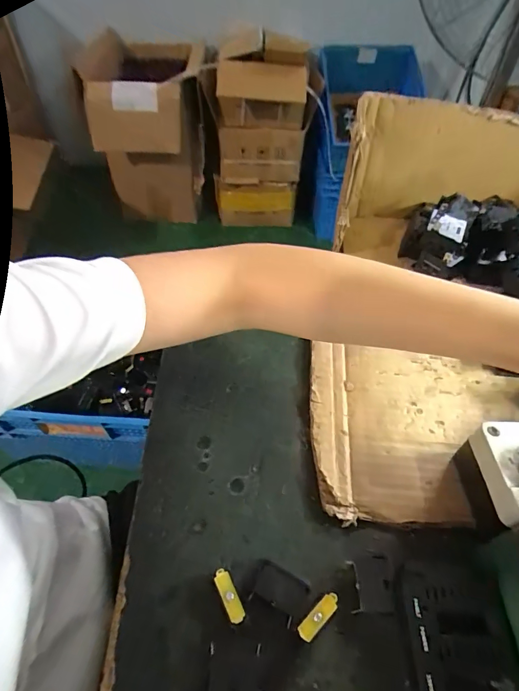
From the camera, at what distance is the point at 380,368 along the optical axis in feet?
1.220

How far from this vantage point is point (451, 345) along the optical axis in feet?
0.750

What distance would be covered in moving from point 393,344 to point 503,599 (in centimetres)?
16.6

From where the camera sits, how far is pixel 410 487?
1.014 feet

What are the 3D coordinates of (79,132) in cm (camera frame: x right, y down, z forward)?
(-54.8, -64.8, 122.1)

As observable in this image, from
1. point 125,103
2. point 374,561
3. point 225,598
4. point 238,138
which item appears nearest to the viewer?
point 225,598

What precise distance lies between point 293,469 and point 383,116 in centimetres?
38.1

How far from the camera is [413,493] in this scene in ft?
1.005

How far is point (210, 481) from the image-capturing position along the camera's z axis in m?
0.308

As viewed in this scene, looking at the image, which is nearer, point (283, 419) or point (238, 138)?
point (283, 419)

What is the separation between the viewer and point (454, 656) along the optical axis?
0.744 ft

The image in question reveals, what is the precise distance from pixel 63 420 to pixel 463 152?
803 millimetres

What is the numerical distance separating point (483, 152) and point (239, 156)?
3.286 ft

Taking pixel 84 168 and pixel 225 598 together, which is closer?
pixel 225 598

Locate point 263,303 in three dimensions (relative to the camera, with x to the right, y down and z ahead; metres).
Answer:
(0.003, -0.027, 0.260)

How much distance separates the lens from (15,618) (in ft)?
0.735

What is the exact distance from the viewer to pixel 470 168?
1.609 feet

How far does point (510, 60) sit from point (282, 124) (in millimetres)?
720

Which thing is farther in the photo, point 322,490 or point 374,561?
point 322,490

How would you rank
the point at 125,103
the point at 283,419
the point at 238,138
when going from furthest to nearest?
the point at 238,138
the point at 125,103
the point at 283,419

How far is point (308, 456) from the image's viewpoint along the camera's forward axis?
1.076 ft

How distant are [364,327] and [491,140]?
1.177 feet

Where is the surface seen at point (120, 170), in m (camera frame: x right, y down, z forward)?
(-0.457, -0.572, 1.316)
